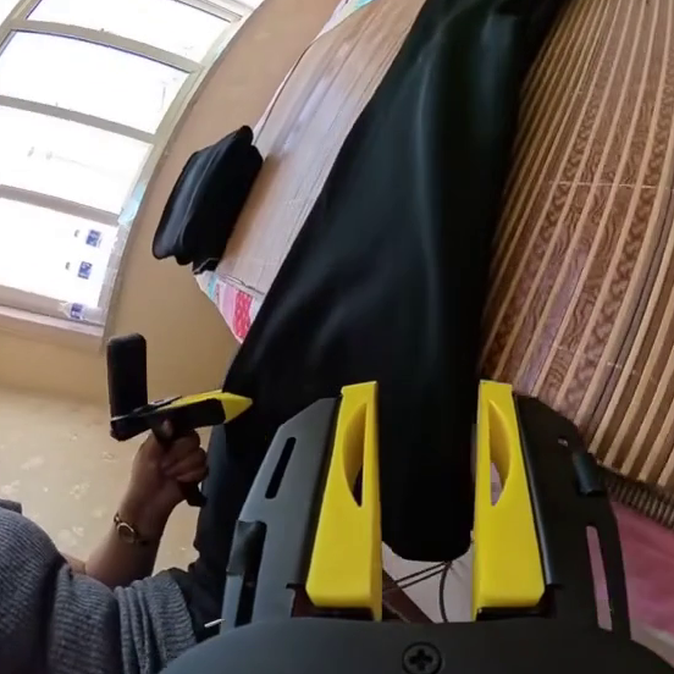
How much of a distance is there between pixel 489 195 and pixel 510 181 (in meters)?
0.024

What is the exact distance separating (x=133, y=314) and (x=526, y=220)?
5.649 ft

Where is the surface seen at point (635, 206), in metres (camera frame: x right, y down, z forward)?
(0.128, -0.067, 0.111)

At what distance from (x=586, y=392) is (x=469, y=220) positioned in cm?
11.3

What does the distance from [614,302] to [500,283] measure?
0.065 m

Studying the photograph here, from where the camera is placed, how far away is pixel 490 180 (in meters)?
0.176

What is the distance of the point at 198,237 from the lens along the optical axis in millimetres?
802

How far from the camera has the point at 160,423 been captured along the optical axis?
348 millimetres

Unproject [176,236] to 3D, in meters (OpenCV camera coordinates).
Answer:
(-0.404, -0.255, 0.815)

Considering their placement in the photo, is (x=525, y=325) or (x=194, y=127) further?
(x=194, y=127)

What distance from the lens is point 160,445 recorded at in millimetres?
373

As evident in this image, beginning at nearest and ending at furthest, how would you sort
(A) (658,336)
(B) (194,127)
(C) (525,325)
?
(A) (658,336)
(C) (525,325)
(B) (194,127)

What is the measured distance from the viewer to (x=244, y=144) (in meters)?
0.783

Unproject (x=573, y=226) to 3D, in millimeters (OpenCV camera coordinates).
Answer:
(111, -60, 138)

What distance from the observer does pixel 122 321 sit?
150.2cm

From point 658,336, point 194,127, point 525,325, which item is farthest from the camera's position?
point 194,127

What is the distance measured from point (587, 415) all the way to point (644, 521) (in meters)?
0.050

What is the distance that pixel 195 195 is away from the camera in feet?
2.576

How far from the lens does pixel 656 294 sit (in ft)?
0.316

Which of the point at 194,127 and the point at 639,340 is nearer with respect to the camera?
the point at 639,340

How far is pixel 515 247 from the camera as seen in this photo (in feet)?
0.544

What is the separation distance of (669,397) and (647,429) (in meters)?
0.015
